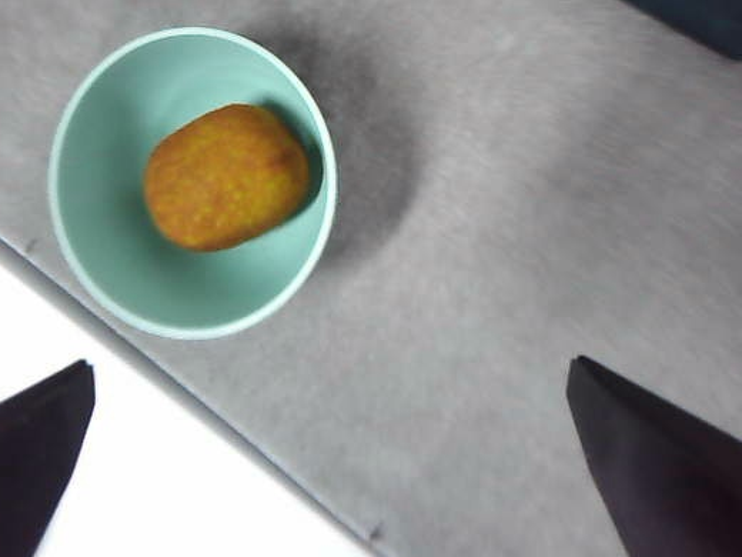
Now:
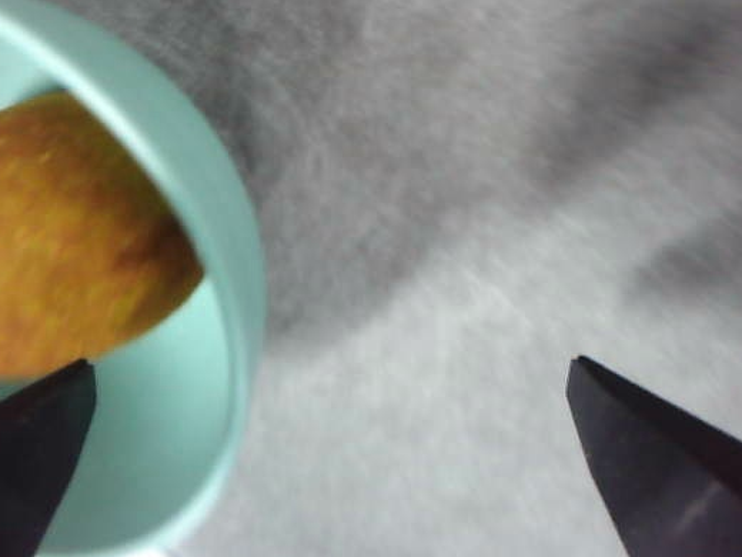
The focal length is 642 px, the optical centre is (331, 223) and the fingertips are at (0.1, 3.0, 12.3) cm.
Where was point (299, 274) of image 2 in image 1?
[349, 214]
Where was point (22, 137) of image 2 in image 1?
[233, 110]
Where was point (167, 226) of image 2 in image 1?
[291, 154]
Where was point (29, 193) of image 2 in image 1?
[234, 129]
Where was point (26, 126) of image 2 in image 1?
[231, 109]
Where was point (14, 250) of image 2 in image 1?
[224, 157]
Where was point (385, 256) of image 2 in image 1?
[396, 196]
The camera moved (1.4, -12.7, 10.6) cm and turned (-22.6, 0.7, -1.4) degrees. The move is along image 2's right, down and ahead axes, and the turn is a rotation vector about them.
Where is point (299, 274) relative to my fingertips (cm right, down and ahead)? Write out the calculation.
Same point in image 1: (349, 214)
Lens distortion: small
Without the rotation = (349, 214) rotated by (22.6, -0.7, 1.4) degrees = (346, -54)
Disparity in y = -54 - 274 = -328 px
Pixels from centre = -54 - 223 = -277 px
Depth = (focal length · move down - pixels from centre · move ahead) / disparity = (642 · (-12.7) - (-277) · 10.6) / (-328) = (-8153.4 - (-2936.2)) / (-328) = -5217.2 / (-328) = 15.9 cm
Right of the camera = (x - centre x) · depth / focal length = (299 - 331) · 15.9 / 642 = -0.8 cm
Down from the camera = (y - centre y) · depth / focal length = (274 - 223) · 15.9 / 642 = 1.3 cm
Offset = (right, down, depth) - fingertips = (-0.8, 1.3, 15.9) - (0.1, 3.0, 12.3) = (-0.9, -1.7, 3.6) cm
Would closing now pinch that exact spot? no
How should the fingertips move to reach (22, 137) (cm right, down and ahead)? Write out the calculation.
Same point in image 1: (233, 110)
Lens distortion: small
Without the rotation = (233, 110) rotated by (22.6, -0.7, 1.4) degrees = (214, -191)
Disparity in y = -191 - 137 = -328 px
Pixels from centre = -191 - 223 = -414 px
Depth = (focal length · move down - pixels from centre · move ahead) / disparity = (642 · (-12.7) - (-414) · 10.6) / (-328) = (-8153.4 - (-4388.4)) / (-328) = -3765 / (-328) = 11.5 cm
Right of the camera = (x - centre x) · depth / focal length = (22 - 331) · 11.5 / 642 = -5.5 cm
Down from the camera = (y - centre y) · depth / focal length = (137 - 223) · 11.5 / 642 = -1.5 cm
Offset = (right, down, depth) - fingertips = (-5.5, -1.5, 11.5) - (0.1, 3.0, 12.3) = (-5.6, -4.5, -0.8) cm
Would closing now pinch that exact spot? no
